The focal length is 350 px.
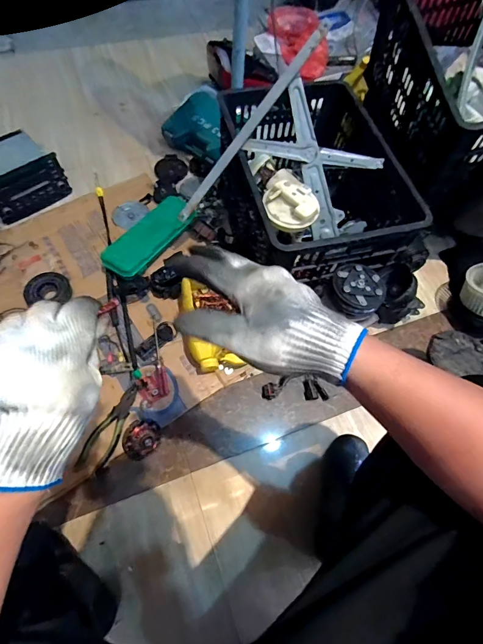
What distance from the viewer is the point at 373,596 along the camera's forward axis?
332 millimetres

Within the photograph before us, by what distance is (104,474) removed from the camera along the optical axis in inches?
28.26

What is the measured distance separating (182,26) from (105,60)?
406 millimetres

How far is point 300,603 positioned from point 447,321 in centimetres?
83.6

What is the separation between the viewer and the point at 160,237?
0.90 m

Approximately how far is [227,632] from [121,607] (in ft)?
0.64

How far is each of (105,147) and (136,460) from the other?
990mm

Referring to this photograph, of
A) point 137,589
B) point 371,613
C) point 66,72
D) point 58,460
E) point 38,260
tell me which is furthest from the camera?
point 66,72

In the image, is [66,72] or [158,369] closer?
[158,369]

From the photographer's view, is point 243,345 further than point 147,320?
No

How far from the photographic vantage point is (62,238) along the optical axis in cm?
97.1

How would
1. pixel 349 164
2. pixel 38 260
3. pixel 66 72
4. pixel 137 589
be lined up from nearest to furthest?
pixel 137 589 → pixel 349 164 → pixel 38 260 → pixel 66 72

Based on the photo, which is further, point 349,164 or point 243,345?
point 349,164

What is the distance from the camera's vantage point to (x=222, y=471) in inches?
29.13

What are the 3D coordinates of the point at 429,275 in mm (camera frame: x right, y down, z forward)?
(537, -132, 1012)

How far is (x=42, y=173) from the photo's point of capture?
3.128 feet

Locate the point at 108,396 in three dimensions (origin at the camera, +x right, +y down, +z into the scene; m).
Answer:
(-0.295, 0.165, 0.786)

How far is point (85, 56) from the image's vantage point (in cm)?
137.6

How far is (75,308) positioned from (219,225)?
79.6 cm

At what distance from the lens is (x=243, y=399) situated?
2.648 feet

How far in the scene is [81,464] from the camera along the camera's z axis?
714 mm

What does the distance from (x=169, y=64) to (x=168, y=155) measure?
530 mm

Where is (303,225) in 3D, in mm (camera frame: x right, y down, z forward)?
(128, -200, 729)
